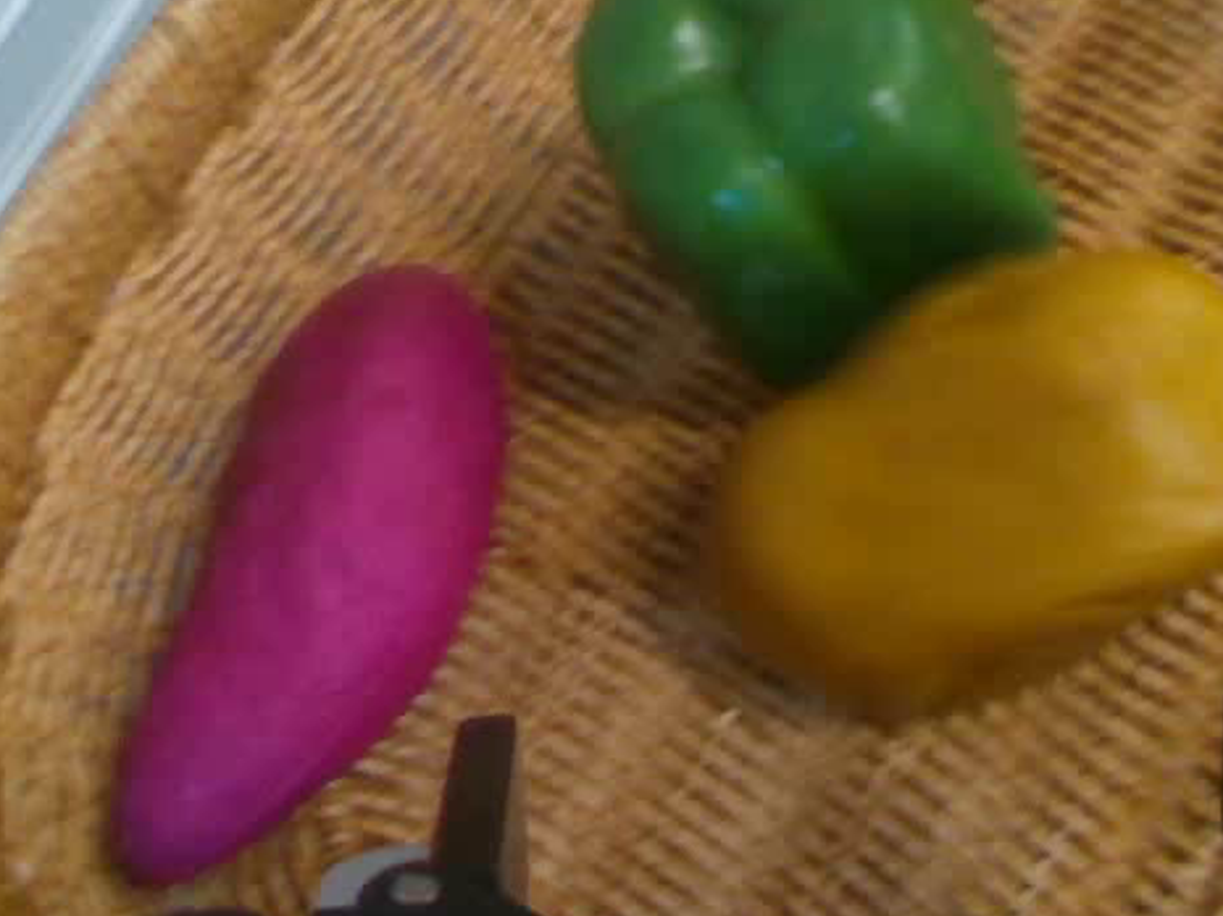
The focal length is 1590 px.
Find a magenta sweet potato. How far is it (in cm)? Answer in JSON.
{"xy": [324, 567], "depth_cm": 25.0}
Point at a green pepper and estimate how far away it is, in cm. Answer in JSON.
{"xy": [808, 103], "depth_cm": 23.3}
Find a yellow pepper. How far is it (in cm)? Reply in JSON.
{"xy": [1008, 472], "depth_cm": 23.2}
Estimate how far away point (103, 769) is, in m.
0.263
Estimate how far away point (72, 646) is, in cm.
26.9
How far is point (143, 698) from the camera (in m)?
0.270
